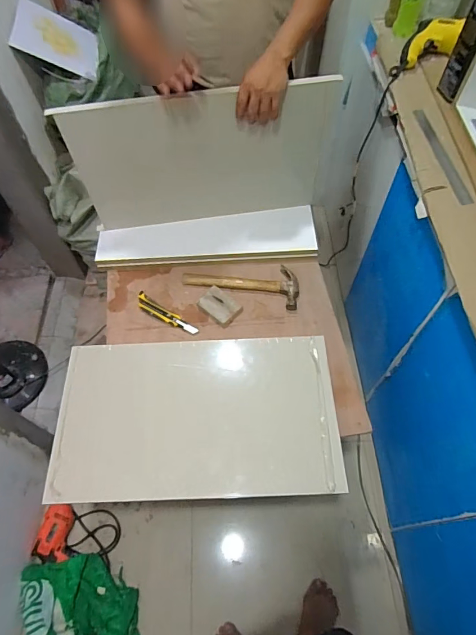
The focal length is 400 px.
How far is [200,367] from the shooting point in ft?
3.432

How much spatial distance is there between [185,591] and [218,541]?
0.162 meters

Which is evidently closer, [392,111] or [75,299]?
[392,111]

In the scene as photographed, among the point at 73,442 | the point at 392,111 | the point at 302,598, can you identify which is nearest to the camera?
the point at 73,442

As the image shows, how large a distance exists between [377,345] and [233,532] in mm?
754

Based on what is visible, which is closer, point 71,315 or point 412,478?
point 412,478

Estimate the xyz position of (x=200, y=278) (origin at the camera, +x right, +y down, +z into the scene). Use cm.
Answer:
(-10.7, -10.9, 111.2)

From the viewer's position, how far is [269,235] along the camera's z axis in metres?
1.138

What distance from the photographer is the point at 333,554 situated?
1.217m

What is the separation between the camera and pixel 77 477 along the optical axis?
0.889 m

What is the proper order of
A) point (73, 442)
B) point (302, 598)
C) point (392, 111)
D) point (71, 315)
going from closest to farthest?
point (73, 442) < point (392, 111) < point (302, 598) < point (71, 315)

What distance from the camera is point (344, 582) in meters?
1.180

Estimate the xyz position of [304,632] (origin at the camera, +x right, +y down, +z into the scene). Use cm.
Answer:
(18.4, 87.7, 109.1)

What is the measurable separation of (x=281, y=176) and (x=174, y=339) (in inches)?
21.44

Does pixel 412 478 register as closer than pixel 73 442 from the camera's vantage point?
No

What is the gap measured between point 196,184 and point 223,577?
118.4 centimetres

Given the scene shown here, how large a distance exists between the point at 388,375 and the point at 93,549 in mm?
1065

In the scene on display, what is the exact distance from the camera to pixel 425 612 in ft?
3.416

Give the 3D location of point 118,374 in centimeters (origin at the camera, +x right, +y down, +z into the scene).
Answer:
(-29.7, 14.3, 97.8)

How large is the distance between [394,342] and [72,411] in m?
0.888

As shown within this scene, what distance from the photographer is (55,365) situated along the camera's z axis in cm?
151.3

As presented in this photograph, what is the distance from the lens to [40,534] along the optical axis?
118.3 cm

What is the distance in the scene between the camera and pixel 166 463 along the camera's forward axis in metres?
1.042
